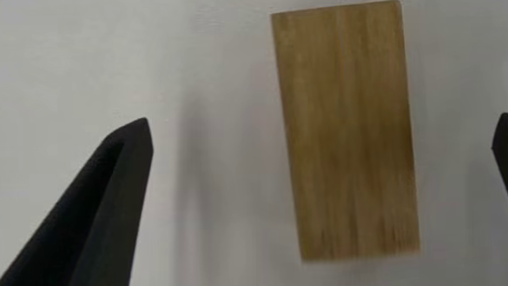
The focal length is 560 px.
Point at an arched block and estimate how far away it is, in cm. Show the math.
Position in the image: (346, 130)
Endpoints: (335, 6), (364, 258)
Apparent span = √((364 − 335)² + (258 − 6)²) = 254 px
Physical span ≈ 5.6 cm
Distance from the camera = focal length × physical span / apparent span = 560 × 5.6 / 254 = 12.3 cm
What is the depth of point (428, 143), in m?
0.156
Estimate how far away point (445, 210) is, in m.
0.160
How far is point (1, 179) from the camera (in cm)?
16.1
